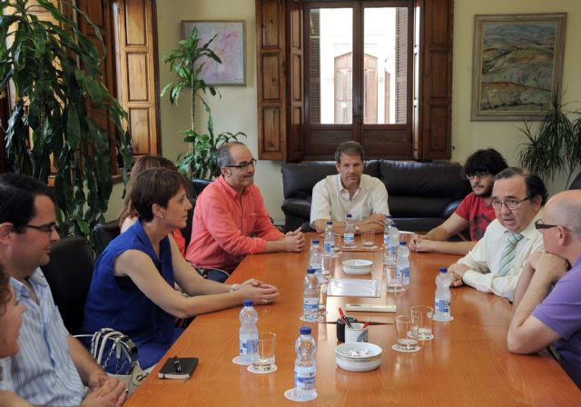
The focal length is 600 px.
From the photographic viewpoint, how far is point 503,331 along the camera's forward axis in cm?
198

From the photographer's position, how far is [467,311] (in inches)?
87.0

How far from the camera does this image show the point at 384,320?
82.1 inches

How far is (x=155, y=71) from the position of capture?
6.50 meters

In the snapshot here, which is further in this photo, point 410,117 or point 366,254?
point 410,117

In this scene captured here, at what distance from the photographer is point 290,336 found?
6.31 feet

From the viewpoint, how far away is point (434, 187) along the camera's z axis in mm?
6055

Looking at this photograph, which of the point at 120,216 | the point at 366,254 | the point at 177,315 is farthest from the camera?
the point at 366,254

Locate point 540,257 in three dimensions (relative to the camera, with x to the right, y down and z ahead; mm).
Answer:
(823, 178, 1976)

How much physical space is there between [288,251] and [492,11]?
17.0ft

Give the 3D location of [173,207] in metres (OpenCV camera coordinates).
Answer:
(-0.46, 0.02, 2.38)

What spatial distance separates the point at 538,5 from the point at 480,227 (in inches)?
186

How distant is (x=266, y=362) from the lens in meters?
1.67

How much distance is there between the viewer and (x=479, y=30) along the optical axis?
23.5 feet

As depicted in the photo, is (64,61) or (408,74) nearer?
(64,61)

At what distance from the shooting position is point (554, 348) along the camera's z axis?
2.06 m

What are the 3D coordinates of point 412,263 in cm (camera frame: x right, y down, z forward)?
(61, 30, 300)

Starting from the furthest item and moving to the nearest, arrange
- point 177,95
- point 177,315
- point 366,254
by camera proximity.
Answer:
point 177,95 > point 366,254 > point 177,315

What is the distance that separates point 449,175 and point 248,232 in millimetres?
3063

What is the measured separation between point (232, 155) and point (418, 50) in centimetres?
442

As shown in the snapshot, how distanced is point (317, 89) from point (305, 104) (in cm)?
24

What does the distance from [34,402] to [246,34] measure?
6.16 m

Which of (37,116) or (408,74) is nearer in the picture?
(37,116)
